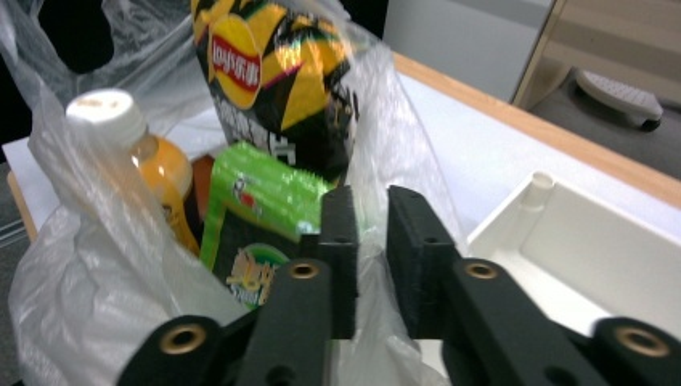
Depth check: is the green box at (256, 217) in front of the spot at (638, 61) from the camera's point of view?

yep

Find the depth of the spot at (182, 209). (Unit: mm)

203

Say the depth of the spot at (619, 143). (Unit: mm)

1419

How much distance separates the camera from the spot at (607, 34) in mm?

1137

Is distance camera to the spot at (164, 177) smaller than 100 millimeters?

nope

